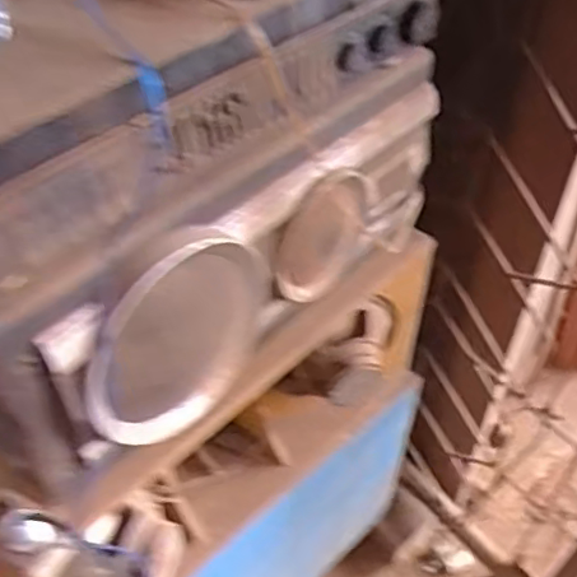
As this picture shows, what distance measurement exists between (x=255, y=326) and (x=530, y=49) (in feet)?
1.776

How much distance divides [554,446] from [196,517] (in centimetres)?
115.5

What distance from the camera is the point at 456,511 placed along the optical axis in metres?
1.489

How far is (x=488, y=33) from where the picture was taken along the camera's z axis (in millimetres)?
998

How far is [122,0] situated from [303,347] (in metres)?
0.452

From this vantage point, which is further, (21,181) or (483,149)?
(483,149)

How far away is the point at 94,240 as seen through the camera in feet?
1.893

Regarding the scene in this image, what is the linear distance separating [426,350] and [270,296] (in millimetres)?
616

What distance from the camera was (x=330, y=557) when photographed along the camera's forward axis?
57.70 inches

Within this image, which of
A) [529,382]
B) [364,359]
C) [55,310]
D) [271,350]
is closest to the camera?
[55,310]

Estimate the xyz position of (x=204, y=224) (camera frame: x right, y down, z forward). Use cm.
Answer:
(-7.6, -5.6, 66.7)

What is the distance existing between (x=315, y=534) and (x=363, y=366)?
49.5cm

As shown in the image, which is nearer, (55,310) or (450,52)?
(55,310)

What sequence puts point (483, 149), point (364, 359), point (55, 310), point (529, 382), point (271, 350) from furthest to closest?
point (529, 382) → point (483, 149) → point (364, 359) → point (271, 350) → point (55, 310)

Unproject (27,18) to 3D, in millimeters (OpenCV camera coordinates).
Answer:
(-181, -185, 532)

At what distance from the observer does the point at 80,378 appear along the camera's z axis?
0.606 metres

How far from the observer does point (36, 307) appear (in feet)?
1.846

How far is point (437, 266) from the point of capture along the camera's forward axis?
125.3 cm

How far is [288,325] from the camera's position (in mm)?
848

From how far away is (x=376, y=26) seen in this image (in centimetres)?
74.1

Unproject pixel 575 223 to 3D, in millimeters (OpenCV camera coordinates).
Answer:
(651, -144, 1658)

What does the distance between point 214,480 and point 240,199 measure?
478 millimetres

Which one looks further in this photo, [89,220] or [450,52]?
[450,52]
